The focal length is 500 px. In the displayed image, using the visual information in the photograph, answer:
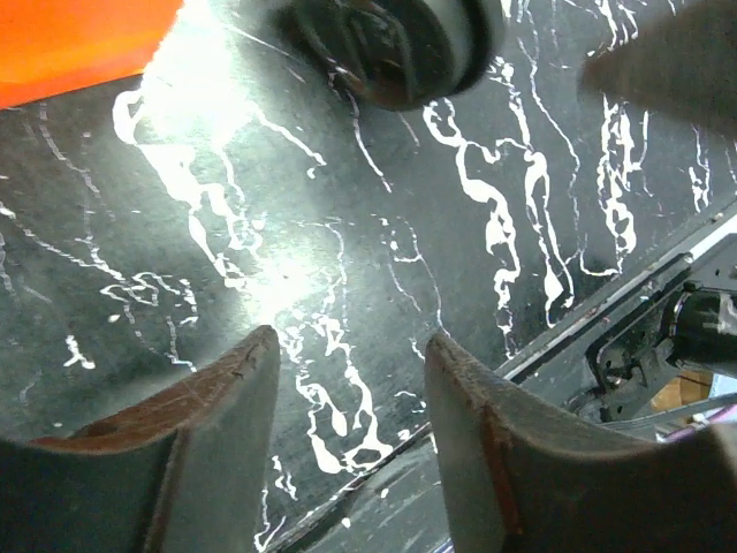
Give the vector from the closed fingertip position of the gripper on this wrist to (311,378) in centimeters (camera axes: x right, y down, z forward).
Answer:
(-2.3, 3.2, 9.9)

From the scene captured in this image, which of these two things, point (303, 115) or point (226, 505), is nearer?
point (226, 505)

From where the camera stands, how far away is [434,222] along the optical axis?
0.896 ft

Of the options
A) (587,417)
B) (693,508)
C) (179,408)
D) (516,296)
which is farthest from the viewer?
(587,417)

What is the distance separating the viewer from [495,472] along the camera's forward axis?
0.252ft

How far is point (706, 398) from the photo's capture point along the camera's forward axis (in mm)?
414

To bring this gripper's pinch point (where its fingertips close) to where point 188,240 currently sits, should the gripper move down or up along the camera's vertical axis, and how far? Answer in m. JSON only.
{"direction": "up", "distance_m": 0.035}

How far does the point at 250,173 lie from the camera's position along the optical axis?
22.2 cm

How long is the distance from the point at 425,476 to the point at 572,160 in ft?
0.712

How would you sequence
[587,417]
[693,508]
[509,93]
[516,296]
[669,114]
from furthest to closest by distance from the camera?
[587,417] > [516,296] > [509,93] > [669,114] > [693,508]

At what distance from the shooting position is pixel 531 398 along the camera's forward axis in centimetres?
9.4

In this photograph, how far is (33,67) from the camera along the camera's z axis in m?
0.146

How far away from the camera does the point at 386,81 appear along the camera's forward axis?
0.737ft

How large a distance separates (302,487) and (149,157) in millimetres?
174

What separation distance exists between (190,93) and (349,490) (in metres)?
0.211

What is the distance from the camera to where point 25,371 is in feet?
0.618

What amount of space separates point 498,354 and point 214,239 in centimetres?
18.4

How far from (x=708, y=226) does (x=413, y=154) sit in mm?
290

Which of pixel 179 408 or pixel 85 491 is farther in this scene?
pixel 179 408

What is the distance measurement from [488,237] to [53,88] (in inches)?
8.76

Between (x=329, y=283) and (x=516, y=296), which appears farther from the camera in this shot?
(x=516, y=296)

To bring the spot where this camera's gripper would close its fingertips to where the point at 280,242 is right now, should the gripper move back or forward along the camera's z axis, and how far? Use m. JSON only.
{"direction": "forward", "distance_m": 0.083}

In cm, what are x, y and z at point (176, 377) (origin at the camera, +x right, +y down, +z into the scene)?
(-8.4, 4.4, 21.6)

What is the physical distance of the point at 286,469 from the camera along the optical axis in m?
0.246

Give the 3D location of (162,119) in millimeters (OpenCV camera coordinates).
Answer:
(-84, -64, 202)

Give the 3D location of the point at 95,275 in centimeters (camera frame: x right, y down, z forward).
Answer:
(-11.0, 0.0, 19.6)

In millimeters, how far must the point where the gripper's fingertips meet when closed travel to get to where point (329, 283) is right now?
100
